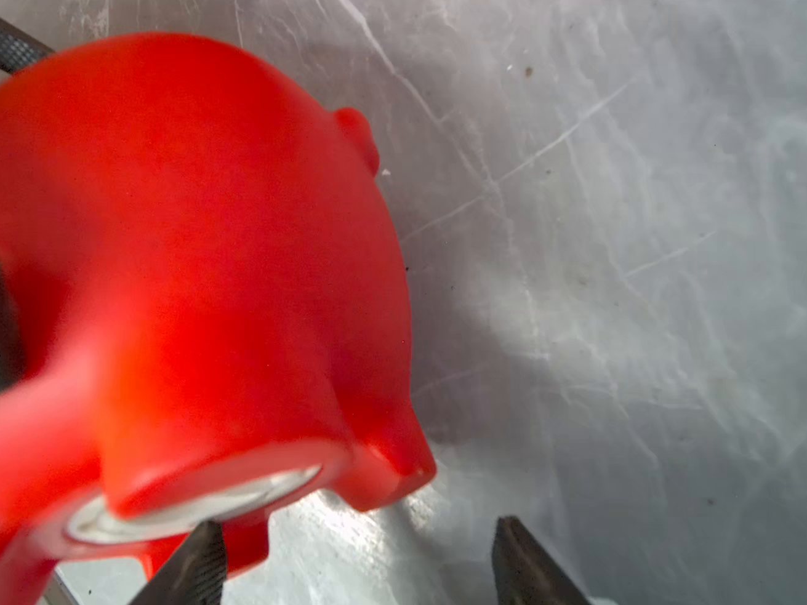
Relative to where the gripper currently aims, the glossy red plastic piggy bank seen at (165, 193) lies 2.8cm left and 7.5cm up.
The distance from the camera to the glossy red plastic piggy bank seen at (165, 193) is 5.9cm.
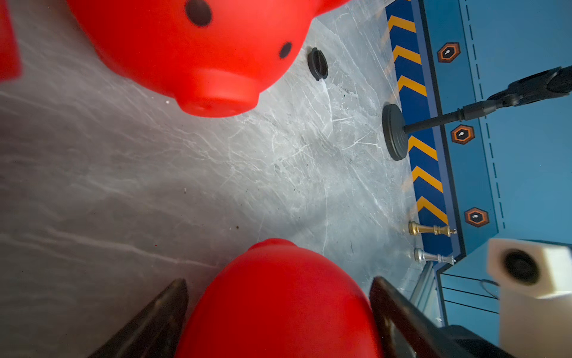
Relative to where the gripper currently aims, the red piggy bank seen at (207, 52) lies 2.4cm left and 9.2cm up.
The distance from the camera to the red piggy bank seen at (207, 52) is 6.6cm.
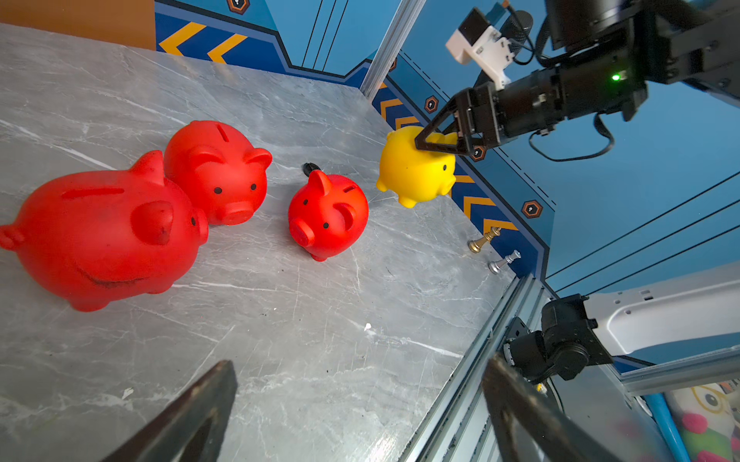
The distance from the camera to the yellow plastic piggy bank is 36.3cm.
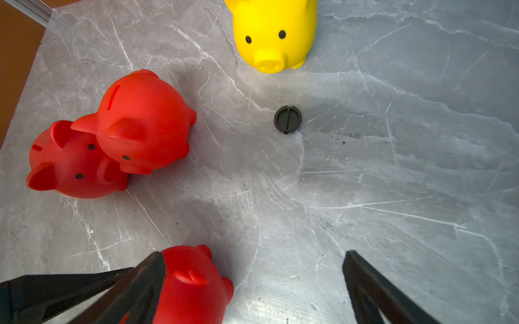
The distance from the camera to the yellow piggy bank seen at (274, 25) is 18.1cm.
